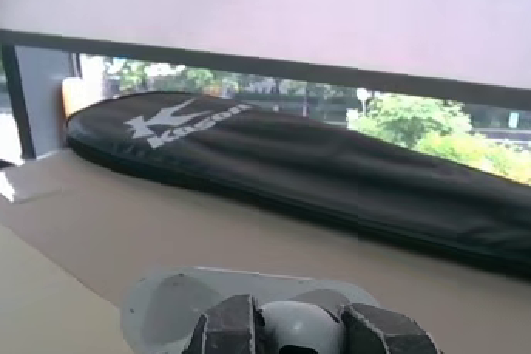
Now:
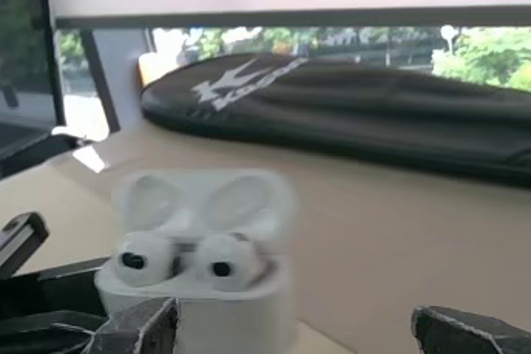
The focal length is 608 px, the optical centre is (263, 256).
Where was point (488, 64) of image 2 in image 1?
[397, 128]
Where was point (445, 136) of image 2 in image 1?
[373, 199]
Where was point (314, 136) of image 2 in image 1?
[248, 185]
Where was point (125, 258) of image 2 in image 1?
moved
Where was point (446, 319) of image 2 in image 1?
on the gripper
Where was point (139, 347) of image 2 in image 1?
on the gripper
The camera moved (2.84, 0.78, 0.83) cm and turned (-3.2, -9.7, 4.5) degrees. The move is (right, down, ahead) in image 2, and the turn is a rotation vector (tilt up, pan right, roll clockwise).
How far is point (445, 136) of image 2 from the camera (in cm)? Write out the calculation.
In image 1: (373, 199)
Lens distortion: small
With the camera's turn undone = (373, 199) rotated by (3.2, 9.7, -4.5) degrees = (478, 148)
Parallax in x = 478 - 445 = 33 px
Pixels from centre = 478 - 263 = 215 px
Depth = (focal length * move right - pixels from centre * move ahead) / parallax = (608 * 2.84 - 215 * 0.83) / 33 = (1726.72 - 178.45) / 33 = 1548.27 / 33 = 46.9 cm
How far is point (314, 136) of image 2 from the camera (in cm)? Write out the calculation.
In image 1: (248, 185)
Lens distortion: small
With the camera's turn undone = (248, 185) rotated by (3.2, 9.7, -4.5) degrees = (345, 147)
Parallax in x = 345 - 314 = 31 px
Pixels from centre = 345 - 263 = 82 px
Depth = (focal length * move right - pixels from centre * move ahead) / parallax = (608 * 2.84 - 82 * 0.83) / 31 = (1726.72 - 68.06) / 31 = 1658.66 / 31 = 53.5 cm
